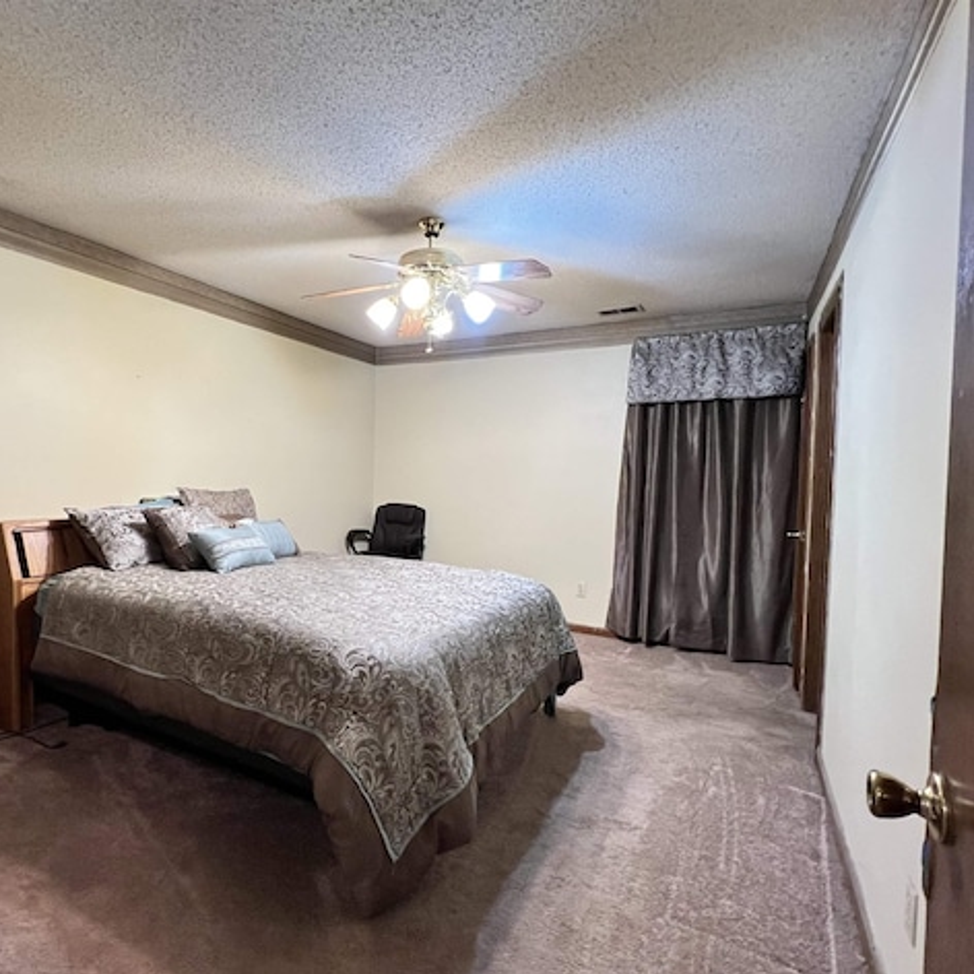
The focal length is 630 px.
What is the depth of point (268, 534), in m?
3.85
